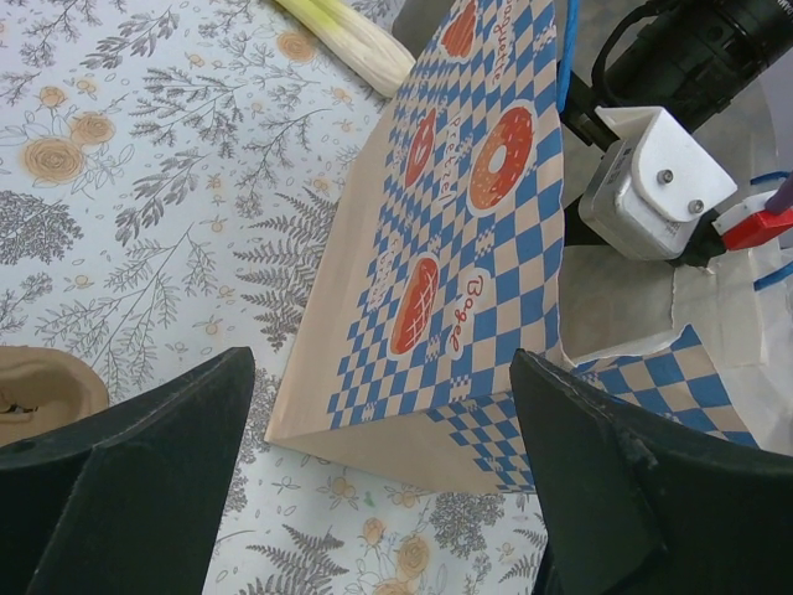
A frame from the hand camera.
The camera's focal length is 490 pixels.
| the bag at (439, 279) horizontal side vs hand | Right |
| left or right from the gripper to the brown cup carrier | Left |
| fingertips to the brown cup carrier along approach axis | 5.7 centimetres |
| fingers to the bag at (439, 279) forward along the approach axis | 6.4 centimetres |
